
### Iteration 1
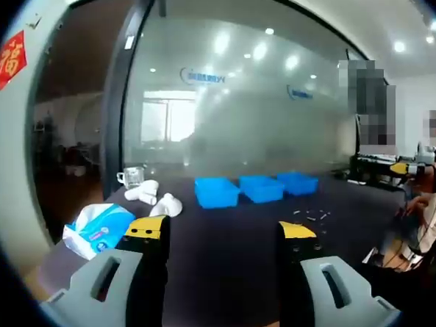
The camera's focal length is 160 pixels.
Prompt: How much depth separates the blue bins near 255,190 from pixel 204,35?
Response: 182 millimeters

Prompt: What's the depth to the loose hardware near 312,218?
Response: 339 millimeters

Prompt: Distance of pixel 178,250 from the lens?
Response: 244 millimeters


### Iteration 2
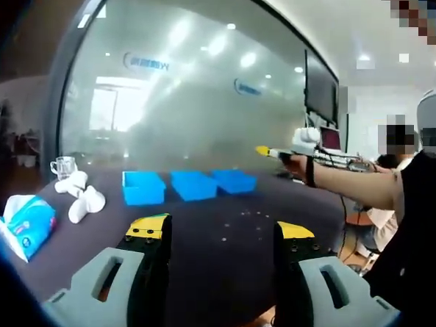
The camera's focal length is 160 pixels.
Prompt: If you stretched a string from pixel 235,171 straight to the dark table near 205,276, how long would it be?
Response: 527 millimeters

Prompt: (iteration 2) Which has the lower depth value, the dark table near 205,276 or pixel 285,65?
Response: The dark table near 205,276

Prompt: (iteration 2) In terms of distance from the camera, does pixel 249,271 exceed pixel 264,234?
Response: No

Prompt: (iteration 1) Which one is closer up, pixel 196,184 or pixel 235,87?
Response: Pixel 196,184

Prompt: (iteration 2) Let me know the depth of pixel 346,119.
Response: 2718 millimeters

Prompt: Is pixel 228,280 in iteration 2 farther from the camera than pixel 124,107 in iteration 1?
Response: No

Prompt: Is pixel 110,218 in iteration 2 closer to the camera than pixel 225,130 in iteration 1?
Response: Yes

